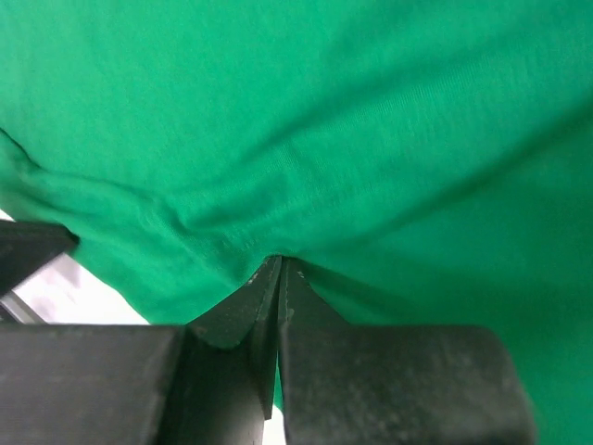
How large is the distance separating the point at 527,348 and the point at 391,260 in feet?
0.165

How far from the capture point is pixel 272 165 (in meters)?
0.148

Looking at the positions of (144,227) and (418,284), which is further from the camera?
(144,227)

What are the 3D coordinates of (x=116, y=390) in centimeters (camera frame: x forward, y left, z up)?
(3.0, 1.5, -1.4)

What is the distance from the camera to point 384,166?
12.2 cm

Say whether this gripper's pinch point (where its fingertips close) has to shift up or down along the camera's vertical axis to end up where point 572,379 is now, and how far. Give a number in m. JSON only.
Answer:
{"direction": "down", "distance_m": 0.030}

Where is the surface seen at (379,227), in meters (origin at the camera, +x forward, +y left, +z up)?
(0.129, -0.029, 0.000)

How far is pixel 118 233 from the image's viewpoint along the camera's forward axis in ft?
0.764

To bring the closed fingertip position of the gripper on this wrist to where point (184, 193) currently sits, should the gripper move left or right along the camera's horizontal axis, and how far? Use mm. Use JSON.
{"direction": "left", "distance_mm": 51}

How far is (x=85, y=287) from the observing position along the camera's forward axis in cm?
30.4

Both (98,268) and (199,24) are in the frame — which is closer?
(199,24)

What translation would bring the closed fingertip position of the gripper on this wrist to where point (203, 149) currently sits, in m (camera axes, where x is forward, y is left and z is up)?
(0.022, 0.038, 0.053)

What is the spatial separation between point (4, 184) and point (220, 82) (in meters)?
0.289

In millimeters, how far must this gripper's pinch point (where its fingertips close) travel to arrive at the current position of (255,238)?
23

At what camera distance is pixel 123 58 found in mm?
184

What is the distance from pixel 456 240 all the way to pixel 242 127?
95 millimetres

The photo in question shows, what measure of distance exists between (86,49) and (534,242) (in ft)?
0.765

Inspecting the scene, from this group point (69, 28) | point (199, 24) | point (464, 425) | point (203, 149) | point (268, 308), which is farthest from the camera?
point (69, 28)

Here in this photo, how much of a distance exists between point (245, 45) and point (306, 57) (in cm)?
3.0

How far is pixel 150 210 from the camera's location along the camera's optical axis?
203 millimetres

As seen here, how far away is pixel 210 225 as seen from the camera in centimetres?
17.9

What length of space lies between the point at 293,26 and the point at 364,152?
0.051 metres

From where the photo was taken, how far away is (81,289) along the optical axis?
313mm

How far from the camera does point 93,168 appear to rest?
23.6 cm

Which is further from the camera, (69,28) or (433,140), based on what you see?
(69,28)

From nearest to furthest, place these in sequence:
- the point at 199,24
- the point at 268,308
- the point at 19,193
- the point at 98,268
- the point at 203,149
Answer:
the point at 268,308 < the point at 199,24 < the point at 203,149 < the point at 98,268 < the point at 19,193

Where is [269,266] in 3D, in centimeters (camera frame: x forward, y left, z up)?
(13.0, 1.0, -1.4)
